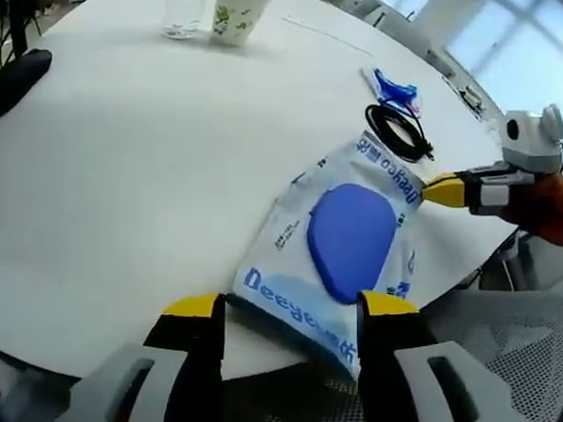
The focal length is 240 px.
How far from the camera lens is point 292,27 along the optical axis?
15.10 inches

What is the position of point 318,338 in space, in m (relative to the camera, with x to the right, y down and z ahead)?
(0.021, 0.077, 0.127)

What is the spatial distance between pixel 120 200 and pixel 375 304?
15.4 cm

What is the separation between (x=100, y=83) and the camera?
6.08 inches

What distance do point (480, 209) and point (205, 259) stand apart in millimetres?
249

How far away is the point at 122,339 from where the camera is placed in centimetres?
9.4

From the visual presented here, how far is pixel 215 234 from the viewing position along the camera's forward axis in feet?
0.48

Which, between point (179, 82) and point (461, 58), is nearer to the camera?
point (179, 82)

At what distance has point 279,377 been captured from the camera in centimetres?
12.0

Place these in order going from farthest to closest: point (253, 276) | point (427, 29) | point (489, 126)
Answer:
point (427, 29), point (489, 126), point (253, 276)

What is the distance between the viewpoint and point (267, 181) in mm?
179

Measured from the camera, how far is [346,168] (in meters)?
0.21

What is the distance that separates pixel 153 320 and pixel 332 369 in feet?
0.37

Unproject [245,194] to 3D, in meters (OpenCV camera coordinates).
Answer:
(-0.026, -0.012, 0.167)

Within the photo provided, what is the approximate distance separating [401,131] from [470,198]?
182 millimetres

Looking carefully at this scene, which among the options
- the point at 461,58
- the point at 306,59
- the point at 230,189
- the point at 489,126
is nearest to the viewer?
the point at 230,189

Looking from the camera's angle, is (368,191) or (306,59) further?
(306,59)

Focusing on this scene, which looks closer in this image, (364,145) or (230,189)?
(230,189)

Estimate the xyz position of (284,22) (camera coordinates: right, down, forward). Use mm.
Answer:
(3, -394, 388)

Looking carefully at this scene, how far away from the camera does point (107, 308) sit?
98 millimetres

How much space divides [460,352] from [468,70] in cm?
302.9

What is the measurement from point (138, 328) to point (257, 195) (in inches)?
4.70

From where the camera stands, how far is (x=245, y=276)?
135mm
